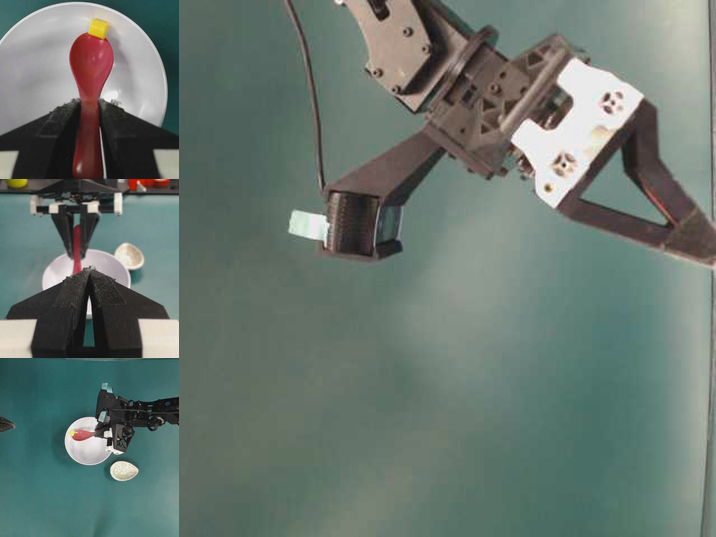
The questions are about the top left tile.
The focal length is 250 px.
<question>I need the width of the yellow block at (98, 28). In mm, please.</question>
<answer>about 15 millimetres</answer>
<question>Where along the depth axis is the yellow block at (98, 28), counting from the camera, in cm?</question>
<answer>about 20 centimetres</answer>
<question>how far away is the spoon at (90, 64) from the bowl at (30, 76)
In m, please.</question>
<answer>about 0.08 metres</answer>
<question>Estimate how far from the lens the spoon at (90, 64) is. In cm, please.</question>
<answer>about 19 centimetres</answer>
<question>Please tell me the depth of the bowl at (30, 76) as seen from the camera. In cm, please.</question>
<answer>about 24 centimetres</answer>
